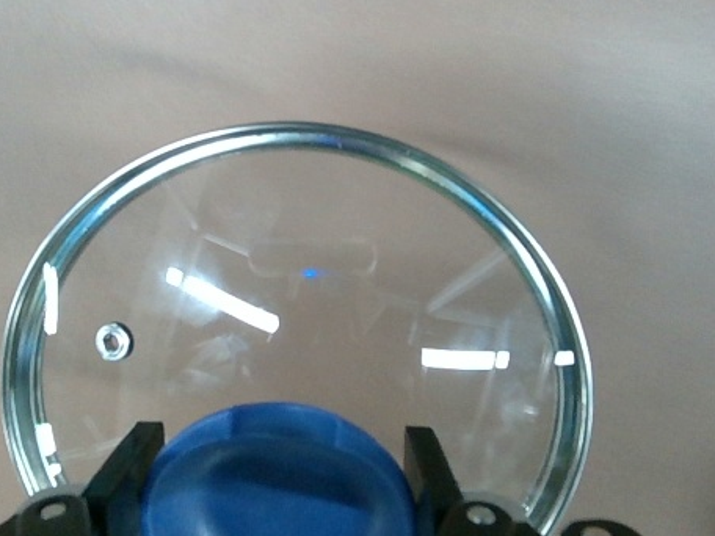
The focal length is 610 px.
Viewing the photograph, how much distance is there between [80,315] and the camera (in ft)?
0.870

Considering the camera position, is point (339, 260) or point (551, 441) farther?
point (339, 260)

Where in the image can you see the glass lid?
(303,334)

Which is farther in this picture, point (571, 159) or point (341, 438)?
point (571, 159)

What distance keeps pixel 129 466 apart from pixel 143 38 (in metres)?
0.200

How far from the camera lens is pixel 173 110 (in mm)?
273

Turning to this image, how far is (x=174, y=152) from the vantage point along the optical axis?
15.9 centimetres

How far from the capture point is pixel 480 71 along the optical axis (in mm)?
271

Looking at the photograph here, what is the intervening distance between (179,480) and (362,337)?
0.160 metres

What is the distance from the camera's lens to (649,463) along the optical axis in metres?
0.350

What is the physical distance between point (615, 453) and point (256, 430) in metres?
0.288

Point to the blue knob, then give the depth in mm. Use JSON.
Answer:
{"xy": [273, 497], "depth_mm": 128}

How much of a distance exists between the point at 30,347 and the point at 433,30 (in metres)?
0.203

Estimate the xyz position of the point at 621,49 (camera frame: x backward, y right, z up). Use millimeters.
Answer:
(-270, 116, 96)

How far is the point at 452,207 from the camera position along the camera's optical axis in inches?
10.48

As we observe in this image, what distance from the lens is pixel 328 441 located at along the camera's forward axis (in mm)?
122

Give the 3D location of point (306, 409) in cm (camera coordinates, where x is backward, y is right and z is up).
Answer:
(-12.4, -1.0, -2.9)

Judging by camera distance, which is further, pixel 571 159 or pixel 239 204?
pixel 571 159

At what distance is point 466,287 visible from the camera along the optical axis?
0.275 metres
